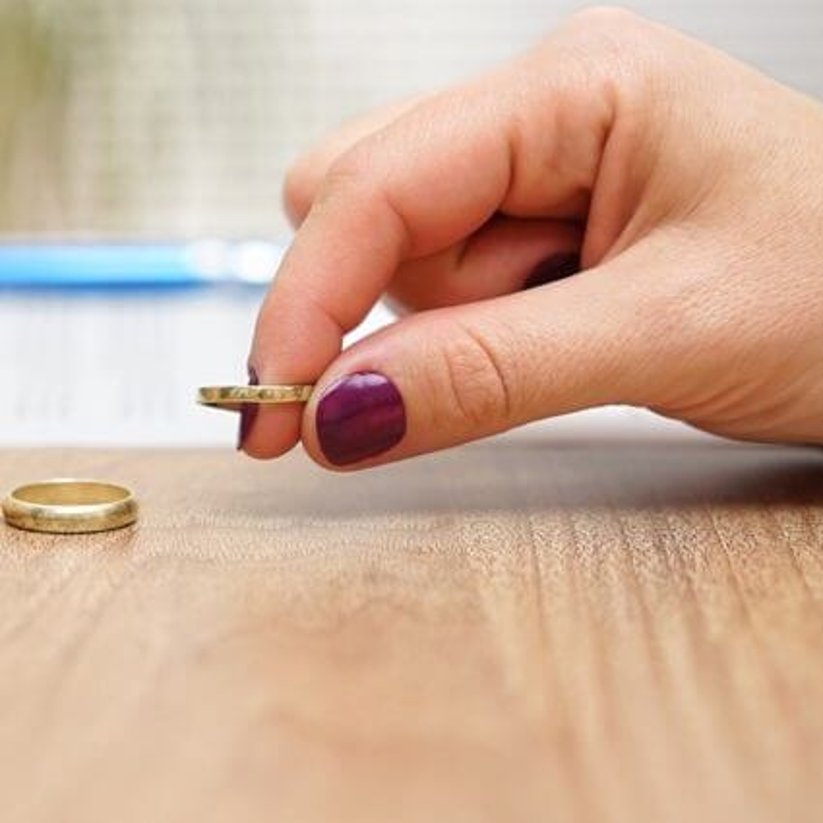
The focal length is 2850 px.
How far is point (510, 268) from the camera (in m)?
0.512
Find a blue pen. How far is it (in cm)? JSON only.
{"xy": [45, 266], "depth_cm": 75.1}
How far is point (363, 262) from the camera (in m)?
0.488
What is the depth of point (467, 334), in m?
0.467
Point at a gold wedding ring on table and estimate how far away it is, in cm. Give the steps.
Location: (68, 506)
Edges: (4, 506), (138, 506)
Span in pixels = 138 - 4 = 134 px
True span ≈ 2.2 cm
Distance = focal length · true span / span in pixels = 2850 · 2.2 / 134 = 46.8 cm
